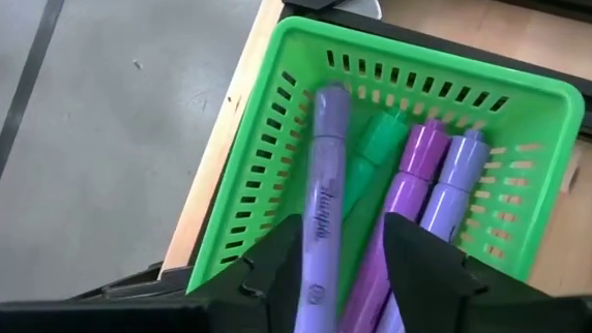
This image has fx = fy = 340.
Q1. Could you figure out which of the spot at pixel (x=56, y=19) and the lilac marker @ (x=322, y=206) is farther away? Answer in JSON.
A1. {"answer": "spot at pixel (x=56, y=19)"}

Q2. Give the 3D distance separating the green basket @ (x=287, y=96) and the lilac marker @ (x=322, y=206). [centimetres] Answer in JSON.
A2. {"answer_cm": 5}

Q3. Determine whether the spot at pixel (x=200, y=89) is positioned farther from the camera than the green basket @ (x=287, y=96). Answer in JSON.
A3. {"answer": true}

